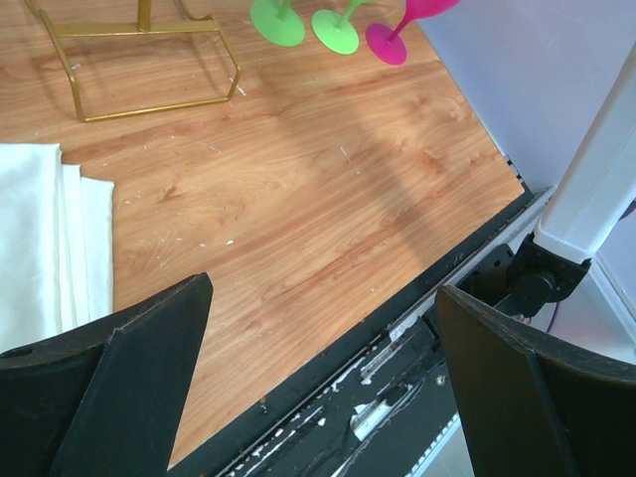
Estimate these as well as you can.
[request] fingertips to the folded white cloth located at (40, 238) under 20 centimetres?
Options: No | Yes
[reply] No
